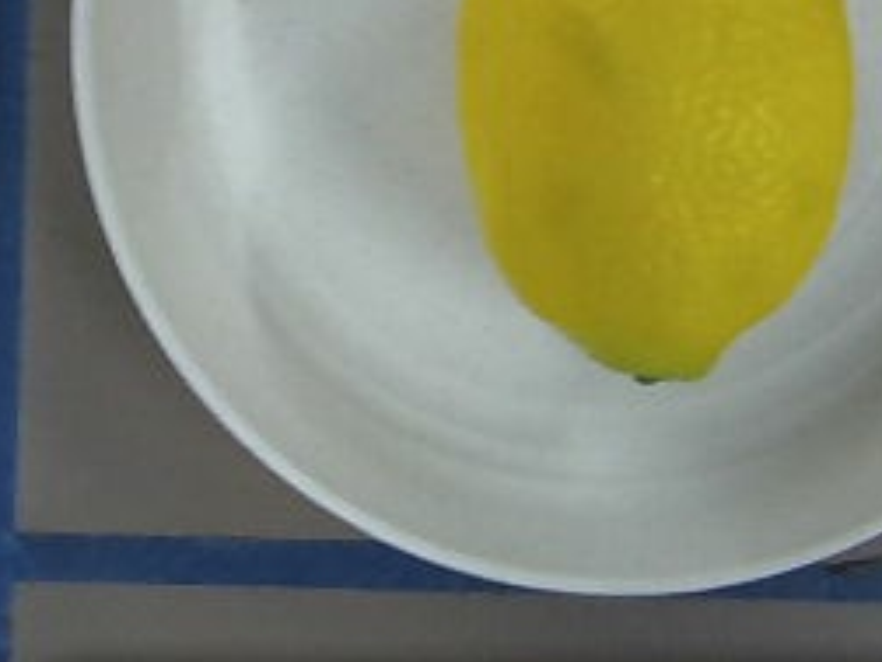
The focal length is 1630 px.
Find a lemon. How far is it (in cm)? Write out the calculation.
Pixel: (656, 57)
Endpoints: (460, 98), (852, 98)
Apparent size = 852 − 460 = 392 px
Physical size ≈ 6.1 cm
Depth = focal length × physical size ÷ apparent size = 1630 × 6.1 ÷ 392 = 25.4 cm
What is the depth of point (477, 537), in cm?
29.5
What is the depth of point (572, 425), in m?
0.309
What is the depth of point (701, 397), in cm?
30.9
